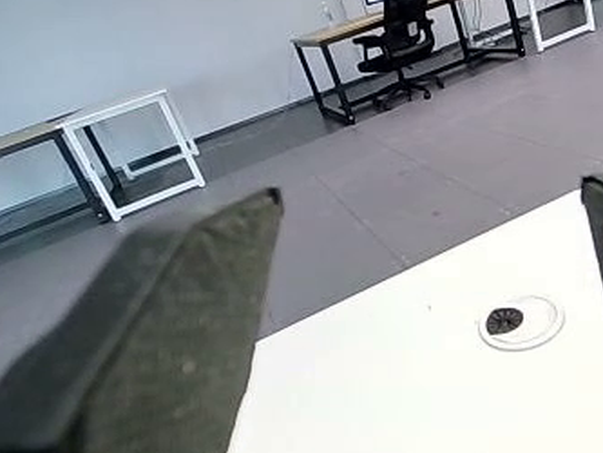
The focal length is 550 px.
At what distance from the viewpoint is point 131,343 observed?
0.065 meters

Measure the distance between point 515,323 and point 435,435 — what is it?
0.107m

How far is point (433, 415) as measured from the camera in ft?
1.127

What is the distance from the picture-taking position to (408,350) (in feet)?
1.335

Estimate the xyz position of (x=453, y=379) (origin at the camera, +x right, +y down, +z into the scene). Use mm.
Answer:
(101, 102, 363)

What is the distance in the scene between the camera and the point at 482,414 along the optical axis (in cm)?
32.9

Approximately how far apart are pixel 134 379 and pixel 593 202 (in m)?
0.073

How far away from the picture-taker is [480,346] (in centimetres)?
37.9

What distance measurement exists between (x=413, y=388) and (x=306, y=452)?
0.078 metres

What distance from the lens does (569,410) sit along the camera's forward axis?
1.003 feet

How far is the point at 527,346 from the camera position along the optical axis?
0.360 metres

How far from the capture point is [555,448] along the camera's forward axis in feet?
0.948

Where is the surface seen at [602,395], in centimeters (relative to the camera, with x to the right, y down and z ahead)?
(17.4, 9.9, 30.5)

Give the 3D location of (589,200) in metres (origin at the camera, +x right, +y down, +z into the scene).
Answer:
(0.050, -0.004, 0.089)

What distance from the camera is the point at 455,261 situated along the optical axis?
0.486 meters
